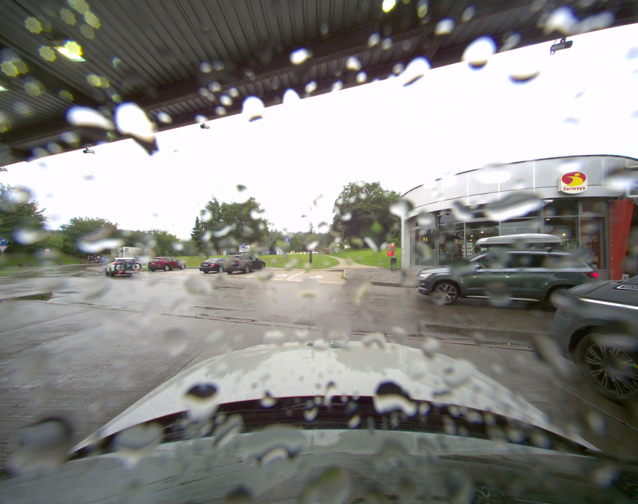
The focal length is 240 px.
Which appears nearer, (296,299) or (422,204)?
(296,299)

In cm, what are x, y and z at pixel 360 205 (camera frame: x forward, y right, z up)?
(4037, 631, 760)

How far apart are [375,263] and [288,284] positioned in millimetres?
15505

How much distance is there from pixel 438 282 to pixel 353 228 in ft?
144

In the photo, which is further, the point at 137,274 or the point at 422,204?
the point at 137,274

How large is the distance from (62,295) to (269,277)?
9.53 metres

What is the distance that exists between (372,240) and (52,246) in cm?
6415

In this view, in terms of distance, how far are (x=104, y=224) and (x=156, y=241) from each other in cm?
1185

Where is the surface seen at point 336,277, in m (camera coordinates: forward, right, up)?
(14.55, 0.77, -1.65)

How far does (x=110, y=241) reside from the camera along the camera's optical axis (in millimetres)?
59770

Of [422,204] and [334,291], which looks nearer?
[334,291]

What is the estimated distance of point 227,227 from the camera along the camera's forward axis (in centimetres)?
5024

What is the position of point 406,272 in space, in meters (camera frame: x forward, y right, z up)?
(15.59, 5.44, -1.42)

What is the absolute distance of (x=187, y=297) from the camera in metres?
8.60

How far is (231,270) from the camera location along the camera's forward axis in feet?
65.8

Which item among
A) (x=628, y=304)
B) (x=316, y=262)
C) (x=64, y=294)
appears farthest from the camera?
(x=316, y=262)

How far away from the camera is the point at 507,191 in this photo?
36.7 ft

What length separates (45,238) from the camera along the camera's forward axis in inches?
1767

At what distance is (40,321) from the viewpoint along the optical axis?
5570 mm

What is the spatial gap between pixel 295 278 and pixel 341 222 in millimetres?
30721

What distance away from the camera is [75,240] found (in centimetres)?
5258

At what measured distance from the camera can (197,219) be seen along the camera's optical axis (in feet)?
157

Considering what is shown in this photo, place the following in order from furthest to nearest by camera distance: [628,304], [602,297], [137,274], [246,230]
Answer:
[246,230] → [137,274] → [602,297] → [628,304]
